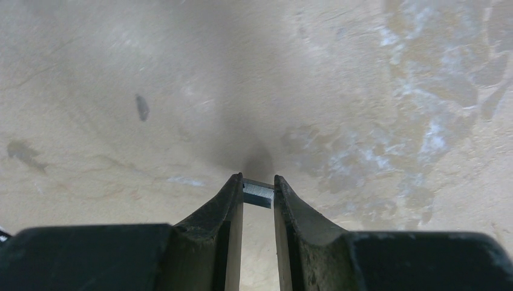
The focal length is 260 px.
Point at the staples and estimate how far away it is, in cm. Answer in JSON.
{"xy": [258, 194], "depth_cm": 15.5}
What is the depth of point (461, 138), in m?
0.154
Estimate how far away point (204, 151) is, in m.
0.153
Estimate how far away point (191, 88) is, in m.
0.136
